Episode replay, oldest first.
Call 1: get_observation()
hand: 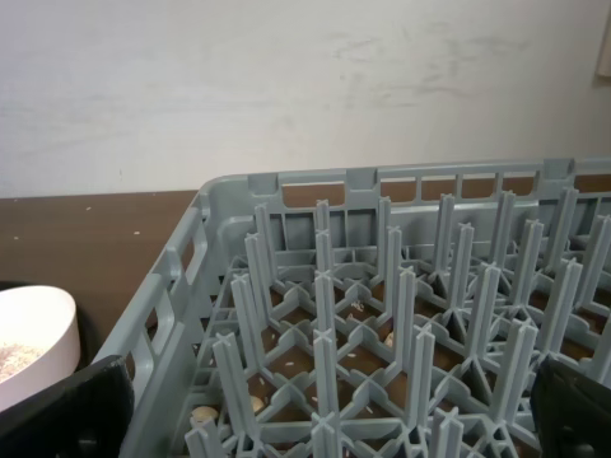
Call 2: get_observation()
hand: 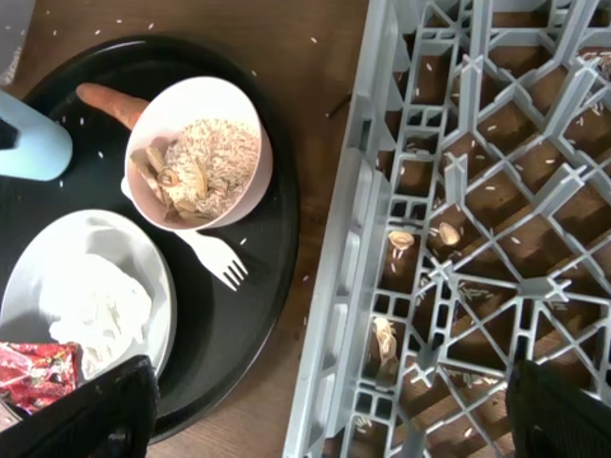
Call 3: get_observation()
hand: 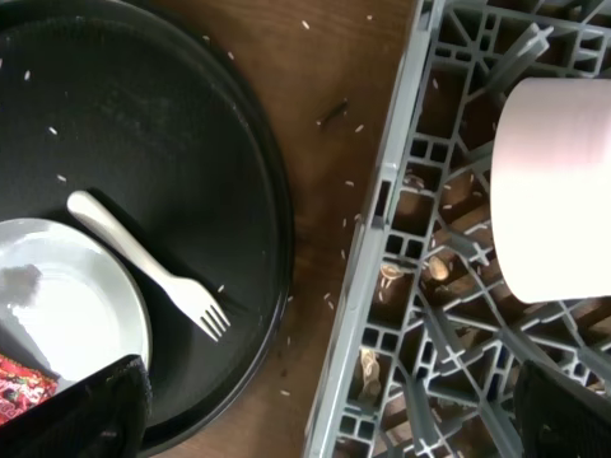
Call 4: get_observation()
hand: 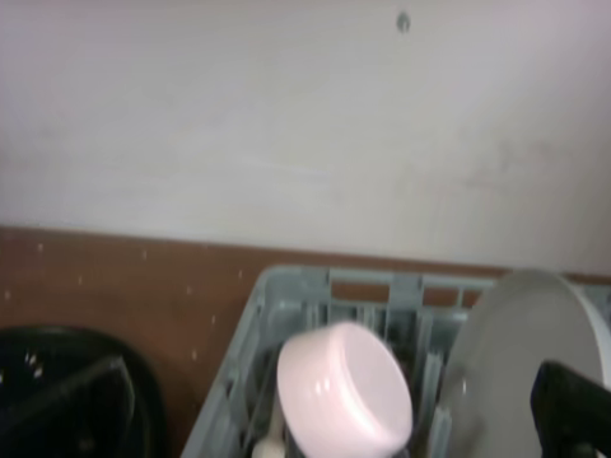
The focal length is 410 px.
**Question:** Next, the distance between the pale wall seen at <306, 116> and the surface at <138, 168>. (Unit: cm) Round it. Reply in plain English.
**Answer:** The vector from the pale wall seen at <306, 116> to the surface at <138, 168> has a length of 28 cm.

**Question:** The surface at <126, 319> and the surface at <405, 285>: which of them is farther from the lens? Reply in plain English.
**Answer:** Between the surface at <126, 319> and the surface at <405, 285>, the greater distance from the camera belongs to the surface at <126, 319>.

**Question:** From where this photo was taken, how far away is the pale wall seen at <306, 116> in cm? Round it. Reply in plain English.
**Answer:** Looking through the camera, the pale wall seen at <306, 116> is about 58 cm away.

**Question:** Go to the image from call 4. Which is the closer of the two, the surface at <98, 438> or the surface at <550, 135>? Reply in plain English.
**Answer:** Of the surface at <98, 438> and the surface at <550, 135>, nearest the camera position is the surface at <98, 438>.

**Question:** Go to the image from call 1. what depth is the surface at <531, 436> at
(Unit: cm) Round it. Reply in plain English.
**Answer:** The camera sees the surface at <531, 436> at a depth of 24 cm.

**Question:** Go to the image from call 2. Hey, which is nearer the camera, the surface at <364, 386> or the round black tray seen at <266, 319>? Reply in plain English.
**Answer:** The nearer to the camera, of the surface at <364, 386> and the round black tray seen at <266, 319>, is the surface at <364, 386>.

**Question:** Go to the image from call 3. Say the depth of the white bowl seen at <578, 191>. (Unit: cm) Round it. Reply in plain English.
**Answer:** Looking through the camera, the white bowl seen at <578, 191> is about 16 cm away.

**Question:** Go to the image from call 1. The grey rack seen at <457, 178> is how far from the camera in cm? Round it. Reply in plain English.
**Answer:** The camera sees the grey rack seen at <457, 178> at a depth of 40 cm.

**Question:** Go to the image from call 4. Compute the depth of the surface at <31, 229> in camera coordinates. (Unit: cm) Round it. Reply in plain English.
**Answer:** The depth of the surface at <31, 229> is 75 cm.

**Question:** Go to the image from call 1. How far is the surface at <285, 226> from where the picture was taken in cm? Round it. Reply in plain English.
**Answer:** The z-distance from the camera to the surface at <285, 226> is 43 cm.

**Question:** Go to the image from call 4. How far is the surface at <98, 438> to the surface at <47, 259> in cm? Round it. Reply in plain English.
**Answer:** The distance from the surface at <98, 438> to the surface at <47, 259> is 68 cm.

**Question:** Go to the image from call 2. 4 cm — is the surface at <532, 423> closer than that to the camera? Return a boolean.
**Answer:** False

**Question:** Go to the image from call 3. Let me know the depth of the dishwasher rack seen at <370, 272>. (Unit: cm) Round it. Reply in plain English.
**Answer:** In camera coordinates, the dishwasher rack seen at <370, 272> has a depth of 20 cm.

